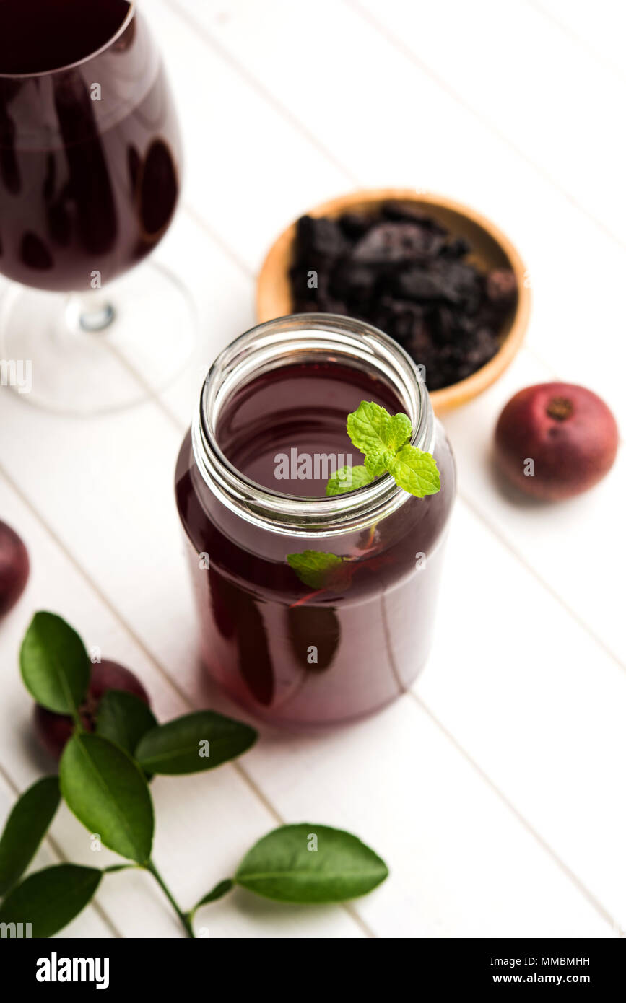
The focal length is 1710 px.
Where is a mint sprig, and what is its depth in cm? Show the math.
Location: (377, 462)
Endpoints: (311, 587), (407, 416)
Apparent size = √((407 - 311)² + (587 - 416)²) = 196 px
Physical size ≈ 5.4 cm
Distance from the camera = focal length · physical size / apparent size = 1710 · 5.4 / 196 = 47.1 cm
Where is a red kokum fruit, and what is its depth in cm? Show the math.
Location: (556, 440)
Endpoints: (496, 449), (617, 431)
Apparent size = √((617 - 496)² + (449 - 431)²) = 122 px
Physical size ≈ 4.3 cm
Distance from the camera = focal length · physical size / apparent size = 1710 · 4.3 / 122 = 60.3 cm
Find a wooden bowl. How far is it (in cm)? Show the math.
Location: (458, 226)
Endpoints: (279, 237), (530, 305)
Apparent size = √((530 - 279)² + (305 - 237)²) = 260 px
Physical size ≈ 9.5 cm
Distance from the camera = focal length · physical size / apparent size = 1710 · 9.5 / 260 = 62.5 cm
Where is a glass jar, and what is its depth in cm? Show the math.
Location: (269, 524)
Endpoints: (305, 314), (317, 723)
Apparent size = √((317 - 305)² + (723 - 314)²) = 409 px
Physical size ≈ 11.9 cm
Distance from the camera = focal length · physical size / apparent size = 1710 · 11.9 / 409 = 49.8 cm
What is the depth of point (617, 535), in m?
0.611
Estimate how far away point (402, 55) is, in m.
0.693
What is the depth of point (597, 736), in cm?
58.4
